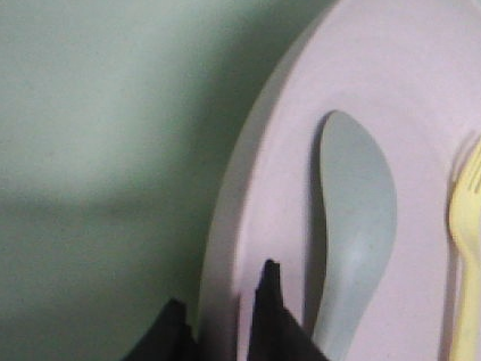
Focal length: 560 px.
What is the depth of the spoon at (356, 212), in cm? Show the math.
Actual size ≈ 7.7 cm
Edge pixels: (352, 340), (360, 124)
Apparent size = √((360 - 352)² + (340 - 124)²) = 216 px
Depth = focal length · actual size / apparent size = 560 · 7.7 / 216 = 20.0 cm
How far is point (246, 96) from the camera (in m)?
0.18
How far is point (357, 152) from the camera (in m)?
0.20
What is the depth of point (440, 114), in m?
0.24
